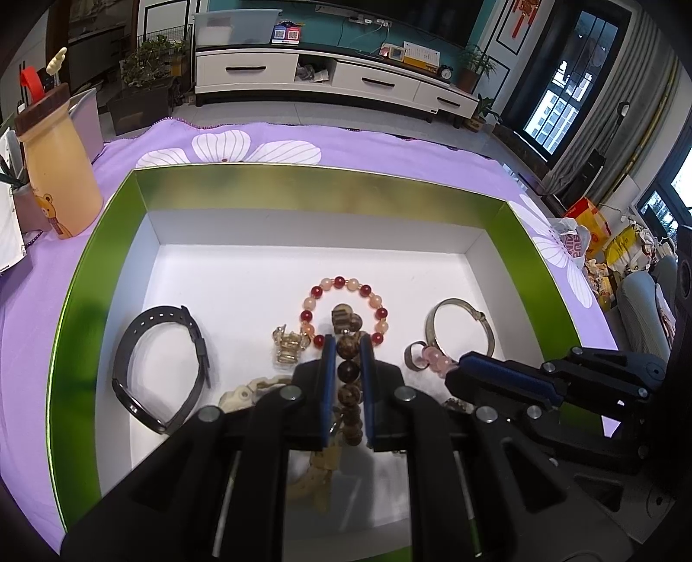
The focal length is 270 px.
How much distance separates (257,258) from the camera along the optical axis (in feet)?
0.599

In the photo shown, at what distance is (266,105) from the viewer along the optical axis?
1.307m

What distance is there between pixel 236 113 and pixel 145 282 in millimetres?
1467

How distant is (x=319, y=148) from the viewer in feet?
0.971

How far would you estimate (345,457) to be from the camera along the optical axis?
0.400ft

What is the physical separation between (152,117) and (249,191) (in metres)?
1.549

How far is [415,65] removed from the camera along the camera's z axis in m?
1.488

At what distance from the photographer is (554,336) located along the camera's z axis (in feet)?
0.449

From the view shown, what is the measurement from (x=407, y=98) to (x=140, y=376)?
1.984m

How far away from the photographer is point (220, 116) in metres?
1.153

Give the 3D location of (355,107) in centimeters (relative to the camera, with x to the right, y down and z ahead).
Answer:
(6.2, -112.9, 154.3)

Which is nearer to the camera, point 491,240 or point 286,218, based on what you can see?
point 286,218

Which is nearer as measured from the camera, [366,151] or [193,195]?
[193,195]

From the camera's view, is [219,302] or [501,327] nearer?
[219,302]

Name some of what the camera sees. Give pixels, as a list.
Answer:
- brown wooden bead strand (348, 372)

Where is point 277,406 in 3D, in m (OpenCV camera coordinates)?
(-0.021, 0.040, 0.072)

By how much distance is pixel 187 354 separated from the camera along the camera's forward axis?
13.3 cm

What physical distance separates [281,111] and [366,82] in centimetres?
57.6
